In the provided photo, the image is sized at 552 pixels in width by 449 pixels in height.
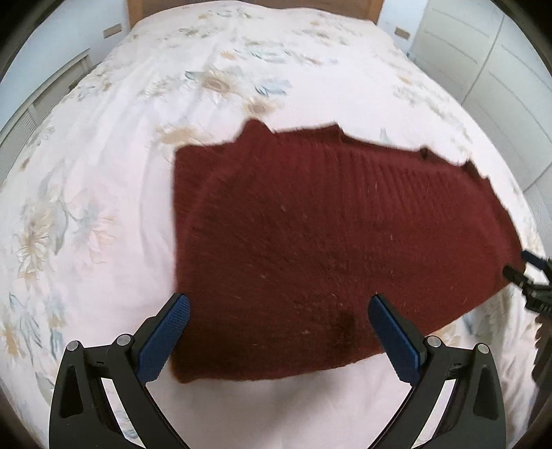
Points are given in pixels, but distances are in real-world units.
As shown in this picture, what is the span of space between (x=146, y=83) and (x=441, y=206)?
550mm

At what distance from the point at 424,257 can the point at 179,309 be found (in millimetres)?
198

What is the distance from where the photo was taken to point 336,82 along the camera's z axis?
0.344 metres

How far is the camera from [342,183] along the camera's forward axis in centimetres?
17.6

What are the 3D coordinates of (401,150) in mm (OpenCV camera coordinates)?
(173, -118, 250)

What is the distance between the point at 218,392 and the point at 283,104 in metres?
0.343

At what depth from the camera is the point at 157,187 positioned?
186 millimetres

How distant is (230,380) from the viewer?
4.91 inches

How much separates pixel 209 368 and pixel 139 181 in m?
0.190

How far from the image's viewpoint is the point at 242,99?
0.267 metres

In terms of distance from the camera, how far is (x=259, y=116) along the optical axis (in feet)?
0.818

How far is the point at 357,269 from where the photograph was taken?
0.149m

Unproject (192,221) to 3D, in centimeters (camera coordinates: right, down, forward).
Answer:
(-6.5, -0.9, 14.9)

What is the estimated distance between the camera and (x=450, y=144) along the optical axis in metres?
0.313

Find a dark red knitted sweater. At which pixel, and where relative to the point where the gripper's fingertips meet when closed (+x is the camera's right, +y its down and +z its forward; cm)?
[328, 241], offset (3.6, -2.9, 2.3)

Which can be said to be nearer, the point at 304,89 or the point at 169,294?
the point at 169,294

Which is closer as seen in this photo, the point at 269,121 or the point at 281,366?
the point at 281,366

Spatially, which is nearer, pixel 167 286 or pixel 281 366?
pixel 281 366
